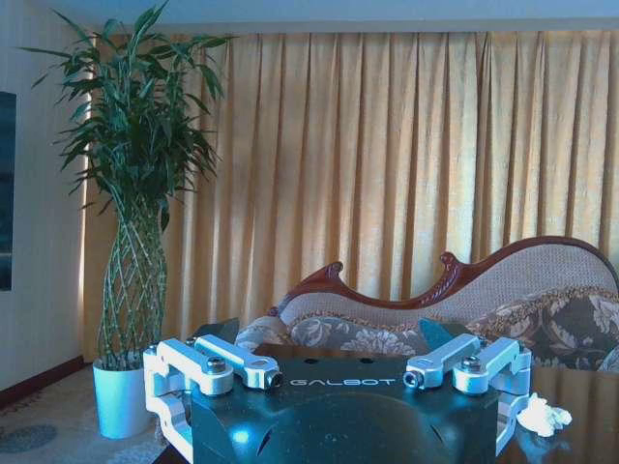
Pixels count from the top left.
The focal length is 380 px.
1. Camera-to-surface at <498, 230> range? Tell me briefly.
The surface at <498, 230> sits about 2.4m away.
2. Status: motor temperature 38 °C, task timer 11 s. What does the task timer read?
The task timer reads 11 s.
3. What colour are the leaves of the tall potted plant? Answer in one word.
Green
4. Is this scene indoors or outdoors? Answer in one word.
Indoors
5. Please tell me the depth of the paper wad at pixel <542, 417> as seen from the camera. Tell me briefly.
Close to 0.5m.
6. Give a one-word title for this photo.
Gripper
